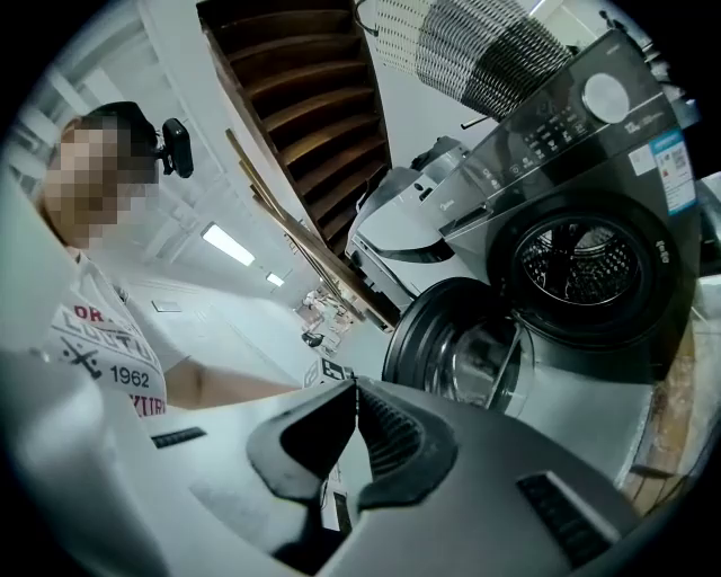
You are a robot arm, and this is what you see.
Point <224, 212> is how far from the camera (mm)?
~1576 mm

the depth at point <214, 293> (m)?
~1.702 m

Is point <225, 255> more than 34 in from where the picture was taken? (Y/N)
Y

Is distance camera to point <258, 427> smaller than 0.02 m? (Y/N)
N

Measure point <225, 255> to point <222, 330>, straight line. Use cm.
~136.9 cm

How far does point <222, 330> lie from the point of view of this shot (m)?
~1.312 m

